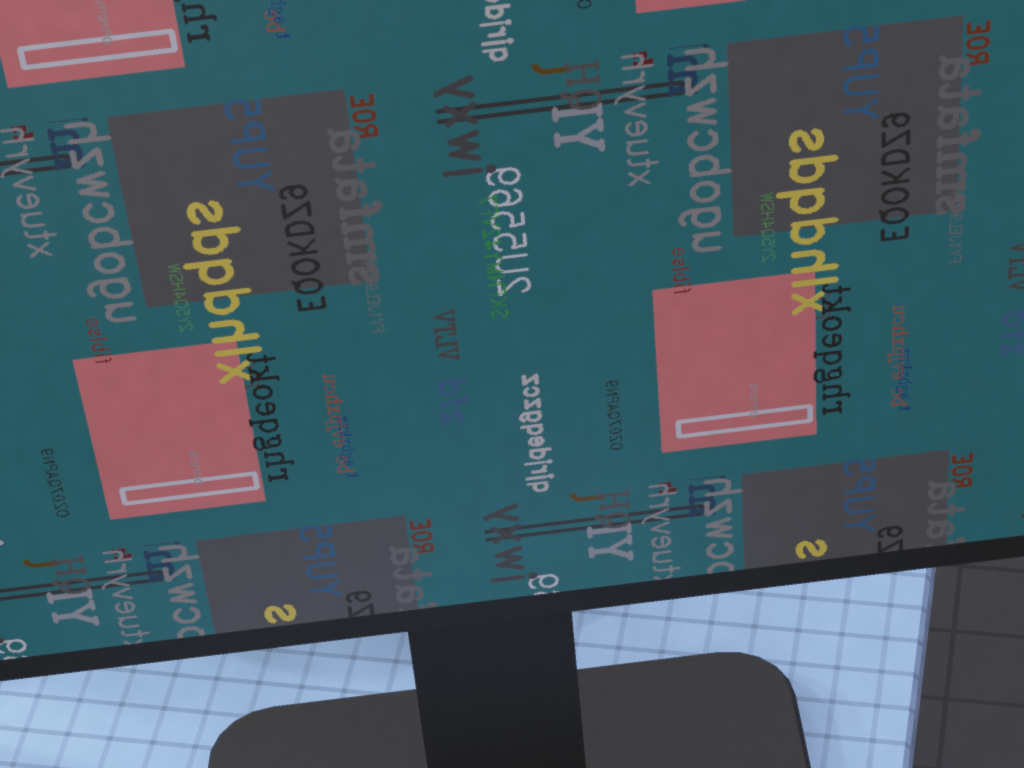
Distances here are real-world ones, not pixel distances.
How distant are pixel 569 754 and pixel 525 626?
0.231ft

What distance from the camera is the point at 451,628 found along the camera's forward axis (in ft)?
3.475

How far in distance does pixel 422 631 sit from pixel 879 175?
9.39 inches

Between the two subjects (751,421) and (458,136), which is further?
(751,421)

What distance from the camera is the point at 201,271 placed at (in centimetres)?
92.5

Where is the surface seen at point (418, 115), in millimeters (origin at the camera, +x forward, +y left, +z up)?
(893, 26, 75)

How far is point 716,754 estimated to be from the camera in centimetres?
116.5

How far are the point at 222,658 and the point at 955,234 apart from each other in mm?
404

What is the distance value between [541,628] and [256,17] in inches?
11.06

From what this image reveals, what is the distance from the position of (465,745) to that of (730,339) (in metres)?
0.212

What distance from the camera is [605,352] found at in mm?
964

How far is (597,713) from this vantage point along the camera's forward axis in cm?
118.3

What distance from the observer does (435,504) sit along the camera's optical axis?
1003 mm

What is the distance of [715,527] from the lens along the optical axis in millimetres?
1023

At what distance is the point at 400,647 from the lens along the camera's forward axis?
122.7cm

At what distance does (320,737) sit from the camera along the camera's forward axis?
1.185 m

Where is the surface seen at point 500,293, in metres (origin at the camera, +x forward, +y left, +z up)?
(0.943, 0.003, 0.027)

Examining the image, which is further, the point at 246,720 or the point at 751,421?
the point at 246,720

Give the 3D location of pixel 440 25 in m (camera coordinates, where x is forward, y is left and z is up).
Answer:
(0.872, 0.020, 0.098)

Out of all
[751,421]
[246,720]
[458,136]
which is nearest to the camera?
[458,136]

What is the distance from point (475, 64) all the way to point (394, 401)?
13.1 cm

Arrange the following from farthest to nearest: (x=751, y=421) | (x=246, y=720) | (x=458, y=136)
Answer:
(x=246, y=720)
(x=751, y=421)
(x=458, y=136)
